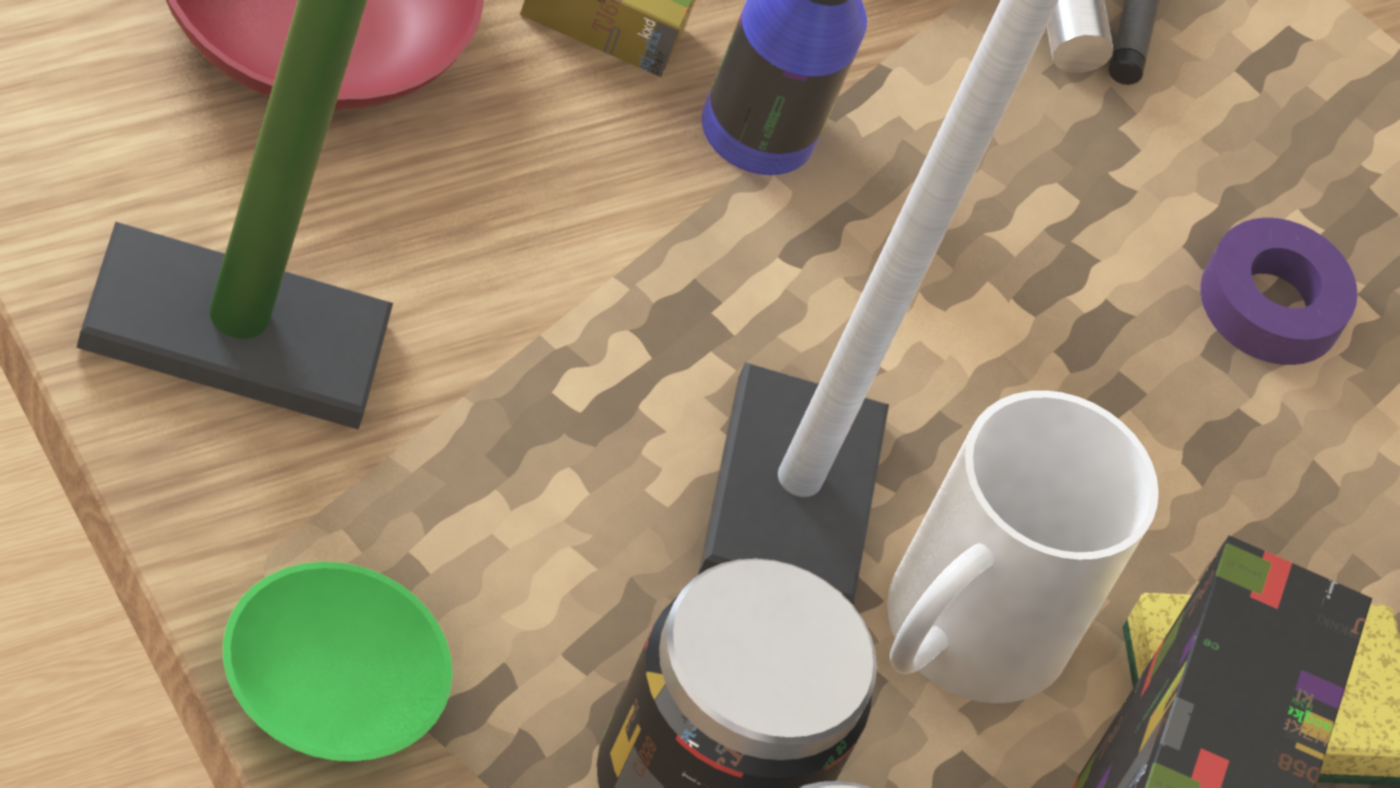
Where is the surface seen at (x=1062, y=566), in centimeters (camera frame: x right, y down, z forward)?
(13.8, 6.5, 176.0)

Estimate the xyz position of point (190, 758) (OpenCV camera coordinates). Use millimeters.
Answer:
(-270, 193, 2457)

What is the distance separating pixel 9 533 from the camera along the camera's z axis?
250.9 centimetres

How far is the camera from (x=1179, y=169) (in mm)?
2029

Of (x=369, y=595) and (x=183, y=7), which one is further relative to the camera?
(x=183, y=7)

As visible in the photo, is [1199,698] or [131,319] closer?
[1199,698]

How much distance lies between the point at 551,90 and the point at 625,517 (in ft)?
0.708

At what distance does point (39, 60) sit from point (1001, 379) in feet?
1.375

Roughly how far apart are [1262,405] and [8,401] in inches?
33.80

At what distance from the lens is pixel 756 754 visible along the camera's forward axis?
5.531 feet

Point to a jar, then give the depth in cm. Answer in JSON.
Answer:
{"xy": [744, 685], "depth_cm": 168.8}

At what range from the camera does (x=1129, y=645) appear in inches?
73.50

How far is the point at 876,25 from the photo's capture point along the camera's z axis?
2.033m

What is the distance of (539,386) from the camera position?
6.145 feet

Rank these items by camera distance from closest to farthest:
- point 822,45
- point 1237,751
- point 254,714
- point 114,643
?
point 1237,751 < point 254,714 < point 822,45 < point 114,643

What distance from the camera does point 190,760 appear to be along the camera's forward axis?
2.457 meters

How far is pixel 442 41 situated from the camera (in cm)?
194.2

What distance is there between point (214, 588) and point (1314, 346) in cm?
49.7
